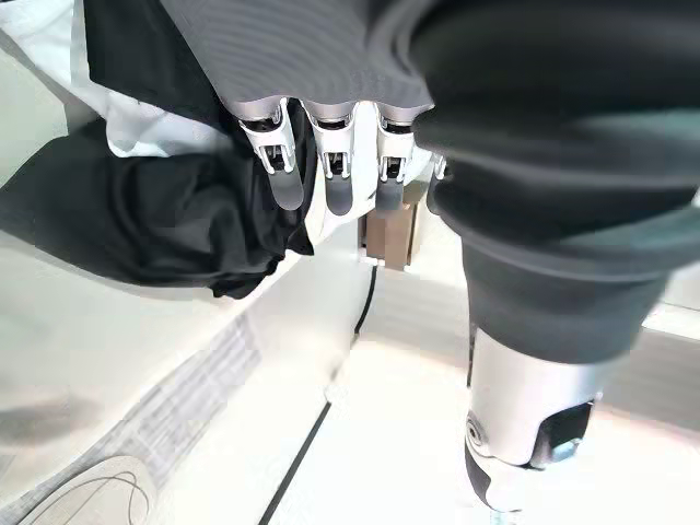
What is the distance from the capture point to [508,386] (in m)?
0.099

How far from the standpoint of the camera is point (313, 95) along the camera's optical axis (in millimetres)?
79

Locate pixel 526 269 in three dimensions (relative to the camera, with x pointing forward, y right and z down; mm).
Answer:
(65, 31, -2)

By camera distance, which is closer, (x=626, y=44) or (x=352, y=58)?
(x=626, y=44)

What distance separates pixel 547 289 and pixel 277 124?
0.345 feet

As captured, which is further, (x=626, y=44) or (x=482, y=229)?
(x=482, y=229)

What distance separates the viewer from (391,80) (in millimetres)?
69

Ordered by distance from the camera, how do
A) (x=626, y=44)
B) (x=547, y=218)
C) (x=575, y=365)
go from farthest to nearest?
(x=575, y=365) → (x=547, y=218) → (x=626, y=44)

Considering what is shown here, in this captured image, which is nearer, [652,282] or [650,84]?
[650,84]

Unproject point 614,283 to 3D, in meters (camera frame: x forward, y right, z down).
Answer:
(0.064, 0.046, 0.000)

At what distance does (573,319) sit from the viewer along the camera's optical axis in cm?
7.2

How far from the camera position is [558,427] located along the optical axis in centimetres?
10.2

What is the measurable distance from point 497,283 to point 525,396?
4.3 cm

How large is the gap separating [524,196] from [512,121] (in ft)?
0.047

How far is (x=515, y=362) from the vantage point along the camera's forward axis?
89mm

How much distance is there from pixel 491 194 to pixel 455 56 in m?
0.024

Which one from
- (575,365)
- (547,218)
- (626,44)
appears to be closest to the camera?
(626,44)

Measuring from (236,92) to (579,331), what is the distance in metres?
0.098

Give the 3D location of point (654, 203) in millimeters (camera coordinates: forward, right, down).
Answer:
(54, 46, -12)

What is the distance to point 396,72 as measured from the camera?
64 mm

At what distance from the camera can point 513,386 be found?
0.097 m

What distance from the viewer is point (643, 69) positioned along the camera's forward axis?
0.041 meters

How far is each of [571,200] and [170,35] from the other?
211mm
